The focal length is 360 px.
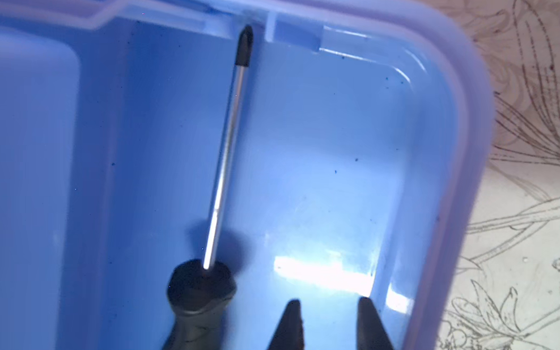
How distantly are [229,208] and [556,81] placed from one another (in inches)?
5.56

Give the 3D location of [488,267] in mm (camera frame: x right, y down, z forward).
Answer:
(87, 36, 146)

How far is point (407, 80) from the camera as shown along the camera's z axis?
0.133 metres

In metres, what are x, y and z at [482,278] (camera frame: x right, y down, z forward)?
(0.086, 0.040, 0.148)

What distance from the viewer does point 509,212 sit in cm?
13.7

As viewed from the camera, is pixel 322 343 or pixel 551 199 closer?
pixel 551 199

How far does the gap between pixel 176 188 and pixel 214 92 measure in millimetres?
44

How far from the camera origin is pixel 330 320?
0.171 m

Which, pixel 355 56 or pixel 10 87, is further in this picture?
pixel 355 56

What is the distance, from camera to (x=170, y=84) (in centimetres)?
15.7

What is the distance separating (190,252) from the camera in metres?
0.176

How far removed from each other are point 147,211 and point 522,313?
16.7 centimetres

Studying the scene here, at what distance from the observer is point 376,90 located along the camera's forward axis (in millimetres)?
138

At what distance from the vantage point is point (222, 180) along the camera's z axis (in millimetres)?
158

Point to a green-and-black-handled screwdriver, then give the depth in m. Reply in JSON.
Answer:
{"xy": [192, 334], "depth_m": 0.166}

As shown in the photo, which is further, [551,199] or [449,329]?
[449,329]

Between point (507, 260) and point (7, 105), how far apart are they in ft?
0.559

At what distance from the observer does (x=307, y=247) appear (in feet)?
0.536
